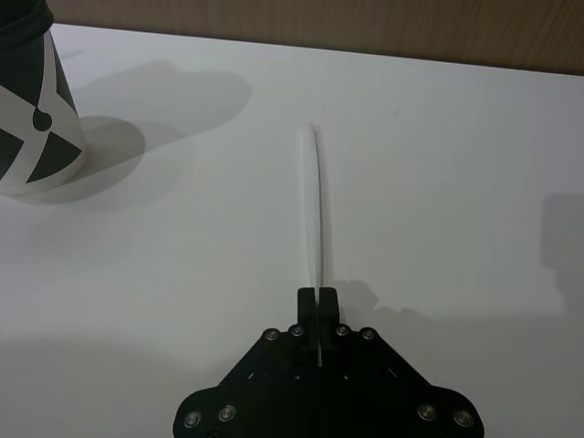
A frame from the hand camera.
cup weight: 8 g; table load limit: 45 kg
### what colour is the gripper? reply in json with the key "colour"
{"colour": "black"}

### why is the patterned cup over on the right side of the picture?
it's actually on the left

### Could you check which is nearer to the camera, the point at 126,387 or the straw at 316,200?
I'd say the point at 126,387.

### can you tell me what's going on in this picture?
a robot gripper is at a thin white stick-like object on a pale surface, with a patterned cup off to one side.

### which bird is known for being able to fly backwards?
the hummingbird

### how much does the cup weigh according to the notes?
the cup weighs 8 g.

